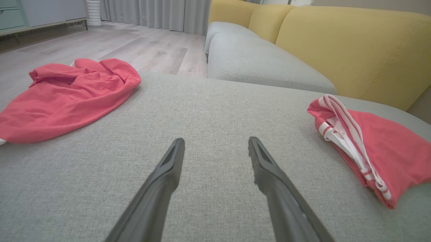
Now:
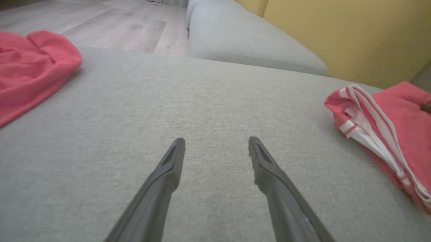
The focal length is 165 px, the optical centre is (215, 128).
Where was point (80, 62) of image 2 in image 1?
[140, 80]
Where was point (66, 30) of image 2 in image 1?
[102, 55]
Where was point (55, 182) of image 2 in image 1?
[138, 153]
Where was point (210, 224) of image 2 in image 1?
[237, 183]
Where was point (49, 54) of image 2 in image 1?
[119, 75]
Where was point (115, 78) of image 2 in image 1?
[164, 93]
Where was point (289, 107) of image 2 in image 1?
[295, 116]
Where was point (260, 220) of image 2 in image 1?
hidden
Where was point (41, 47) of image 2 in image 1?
[113, 70]
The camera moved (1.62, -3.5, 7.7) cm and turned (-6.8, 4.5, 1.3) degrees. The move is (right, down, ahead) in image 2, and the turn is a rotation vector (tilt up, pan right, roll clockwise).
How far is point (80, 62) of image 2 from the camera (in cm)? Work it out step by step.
In image 1: (140, 80)
Lens distortion: too large to triangulate
Estimated depth ≈ 23.8 cm
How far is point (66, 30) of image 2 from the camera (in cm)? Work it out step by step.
In image 1: (102, 55)
Lens distortion: too large to triangulate
Estimated depth ≈ 129.4 cm
